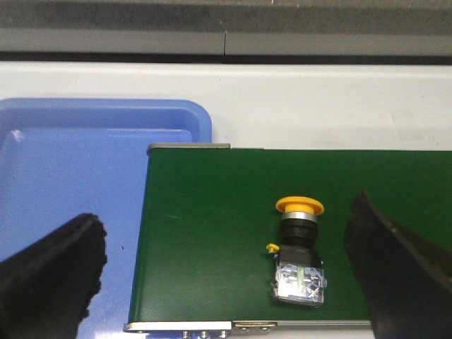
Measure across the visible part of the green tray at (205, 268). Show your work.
Physical size ≈ 14.6 cm
Opposite edges: (290, 323), (292, 150)
Apparent size = √((292 - 290)² + (323 - 150)²) = 173 px
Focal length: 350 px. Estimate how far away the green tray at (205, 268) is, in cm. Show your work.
Distance = focal length · physical size / apparent size = 350 · 14.6 / 173 = 29.5 cm
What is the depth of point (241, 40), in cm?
44.0
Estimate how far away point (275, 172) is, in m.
0.317
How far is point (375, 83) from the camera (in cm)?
46.4
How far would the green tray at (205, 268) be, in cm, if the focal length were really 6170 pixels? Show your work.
Distance = focal length · physical size / apparent size = 6170 · 14.6 / 173 = 520.7 cm
